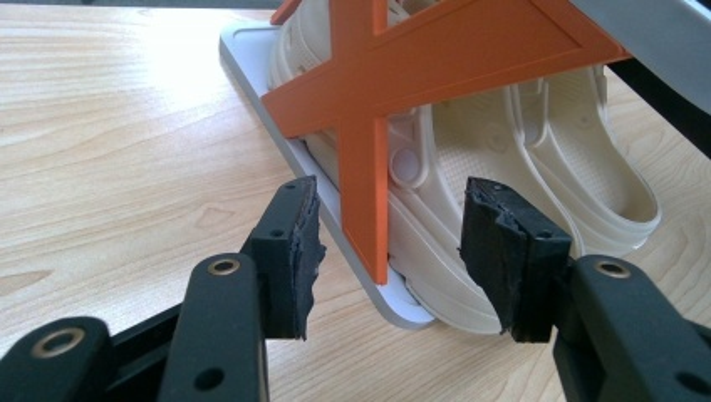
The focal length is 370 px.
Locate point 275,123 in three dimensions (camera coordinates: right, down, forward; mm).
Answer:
(-51, -50, 233)

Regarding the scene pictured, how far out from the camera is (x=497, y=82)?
109 millimetres

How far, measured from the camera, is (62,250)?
16.6cm

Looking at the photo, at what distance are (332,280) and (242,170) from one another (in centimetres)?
8.7

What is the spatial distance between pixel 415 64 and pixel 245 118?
0.15m

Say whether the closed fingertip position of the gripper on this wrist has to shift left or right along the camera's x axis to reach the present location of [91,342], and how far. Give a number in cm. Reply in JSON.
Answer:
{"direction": "left", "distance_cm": 5.0}

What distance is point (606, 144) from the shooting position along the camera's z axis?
26.1 centimetres

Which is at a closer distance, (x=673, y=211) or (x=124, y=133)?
(x=124, y=133)

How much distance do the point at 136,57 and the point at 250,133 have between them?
9.4 cm

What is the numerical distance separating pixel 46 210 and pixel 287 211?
15.7 centimetres

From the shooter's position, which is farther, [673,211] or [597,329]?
[673,211]

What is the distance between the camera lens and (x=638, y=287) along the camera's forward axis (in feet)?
0.21

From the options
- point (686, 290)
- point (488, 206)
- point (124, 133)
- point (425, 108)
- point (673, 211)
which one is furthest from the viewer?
point (673, 211)

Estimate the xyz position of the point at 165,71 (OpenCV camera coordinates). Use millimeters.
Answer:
(-129, -88, 244)

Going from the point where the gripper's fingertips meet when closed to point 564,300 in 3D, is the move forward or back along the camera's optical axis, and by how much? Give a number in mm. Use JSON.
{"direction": "back", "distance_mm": 38}

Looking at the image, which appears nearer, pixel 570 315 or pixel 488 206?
pixel 570 315

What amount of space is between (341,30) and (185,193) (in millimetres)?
121

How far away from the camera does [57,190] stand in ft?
0.59

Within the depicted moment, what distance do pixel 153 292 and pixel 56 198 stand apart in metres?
0.07

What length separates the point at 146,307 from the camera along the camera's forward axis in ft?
0.54

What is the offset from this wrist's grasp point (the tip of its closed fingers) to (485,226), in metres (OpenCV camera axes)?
(0.024, 0.005, -0.017)

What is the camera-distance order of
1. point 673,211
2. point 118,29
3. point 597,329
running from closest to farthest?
point 597,329
point 118,29
point 673,211

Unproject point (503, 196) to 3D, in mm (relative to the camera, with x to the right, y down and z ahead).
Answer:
(39, -1, 95)

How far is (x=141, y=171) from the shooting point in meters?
0.20

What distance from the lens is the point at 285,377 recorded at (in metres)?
0.17

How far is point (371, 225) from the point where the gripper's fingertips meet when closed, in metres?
0.07

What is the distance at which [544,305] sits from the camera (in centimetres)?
7.9
